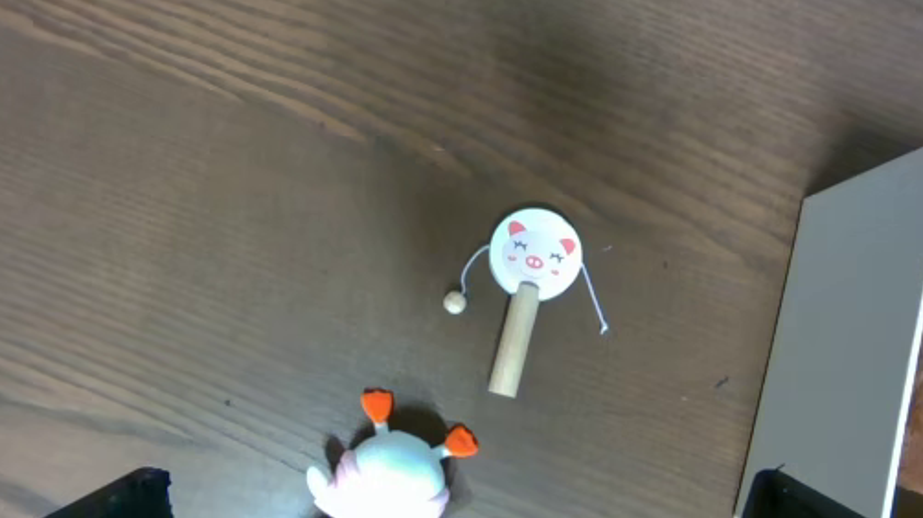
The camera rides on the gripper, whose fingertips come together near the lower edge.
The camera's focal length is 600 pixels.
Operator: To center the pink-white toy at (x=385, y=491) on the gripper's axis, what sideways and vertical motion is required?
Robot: Left by 2.9 cm and down by 12.7 cm
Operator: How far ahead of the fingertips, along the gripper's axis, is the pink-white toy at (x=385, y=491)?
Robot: 13.1 cm
